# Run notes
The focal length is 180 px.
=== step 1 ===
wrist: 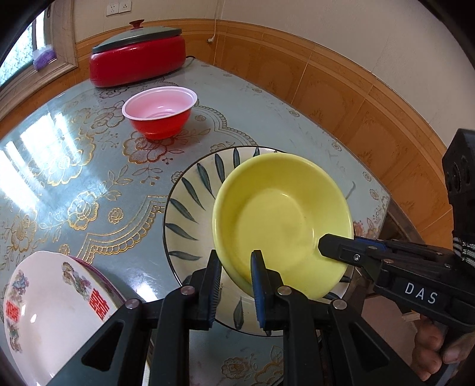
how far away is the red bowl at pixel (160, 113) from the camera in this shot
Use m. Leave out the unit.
0.271
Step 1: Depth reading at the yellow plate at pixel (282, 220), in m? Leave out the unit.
0.161
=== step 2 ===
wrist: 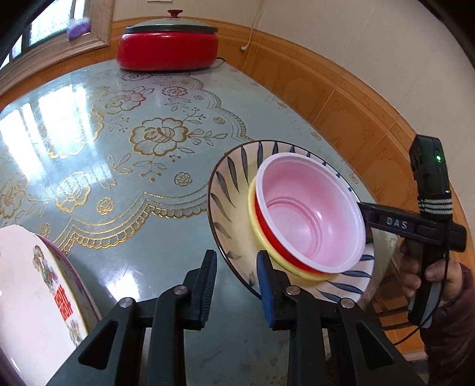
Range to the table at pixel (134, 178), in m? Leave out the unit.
0.183
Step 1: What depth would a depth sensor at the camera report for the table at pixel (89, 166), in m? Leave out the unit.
0.207
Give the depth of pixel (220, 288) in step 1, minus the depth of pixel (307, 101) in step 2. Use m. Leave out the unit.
-0.842
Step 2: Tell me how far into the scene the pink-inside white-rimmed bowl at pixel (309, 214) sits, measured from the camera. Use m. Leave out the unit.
0.181
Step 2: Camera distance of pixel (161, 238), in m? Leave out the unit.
0.159
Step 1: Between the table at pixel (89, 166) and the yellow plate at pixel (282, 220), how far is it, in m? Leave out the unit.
0.280
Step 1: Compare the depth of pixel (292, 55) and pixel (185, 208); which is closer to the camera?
pixel (185, 208)
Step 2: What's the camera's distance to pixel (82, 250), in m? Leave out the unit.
0.125
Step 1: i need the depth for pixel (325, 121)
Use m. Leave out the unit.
0.924
